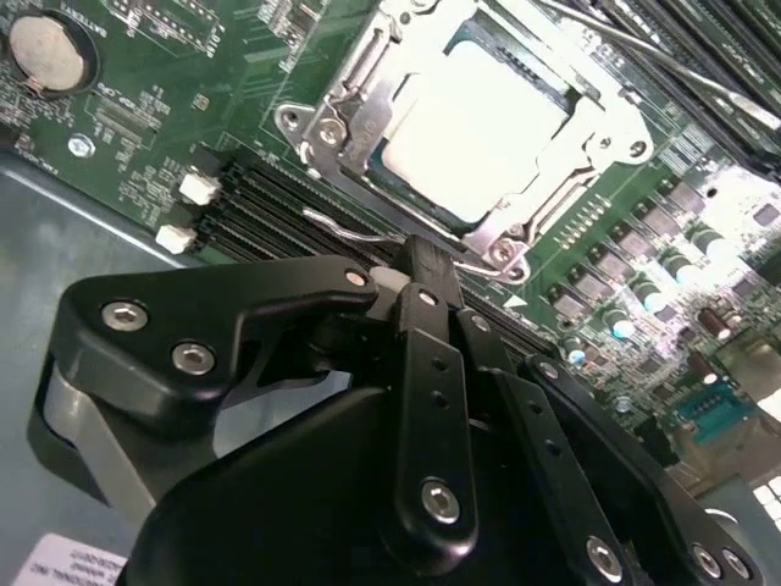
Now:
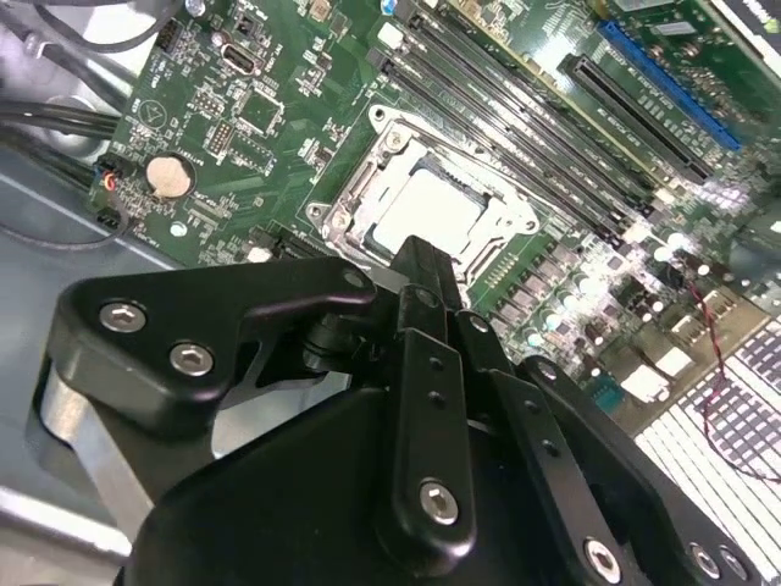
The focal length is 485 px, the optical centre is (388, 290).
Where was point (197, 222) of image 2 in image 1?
[109, 135]
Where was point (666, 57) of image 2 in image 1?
out of view
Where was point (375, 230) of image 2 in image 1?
[385, 150]
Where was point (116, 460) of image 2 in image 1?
on the gripper
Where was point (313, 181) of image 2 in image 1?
[285, 66]
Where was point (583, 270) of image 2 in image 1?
[713, 225]
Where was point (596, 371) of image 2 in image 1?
[711, 376]
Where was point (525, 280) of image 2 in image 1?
[619, 238]
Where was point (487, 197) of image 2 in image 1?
[574, 96]
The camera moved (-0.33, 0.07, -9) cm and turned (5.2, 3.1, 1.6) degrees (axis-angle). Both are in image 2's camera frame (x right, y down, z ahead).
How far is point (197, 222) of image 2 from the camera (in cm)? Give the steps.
In image 1: (109, 135)
Lens distortion: small
With the camera's turn undone = (109, 135) rotated by (-5.2, -3.1, -1.6) degrees = (77, 186)
Disparity in x = 77 - 197 = -120 px
Pixels from centre = 77 - 388 = -311 px
Depth = (focal length * move right - pixels from centre * move ahead) / disparity = (485 * (-0.33) - (-311) * (-9)) / (-120) = (-160.05 - 2799) / (-120) = -2959.05 / (-120) = 24.7 cm
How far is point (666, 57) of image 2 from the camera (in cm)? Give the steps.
In image 1: out of view, so can't triangulate
Depth ~ 19.4 cm
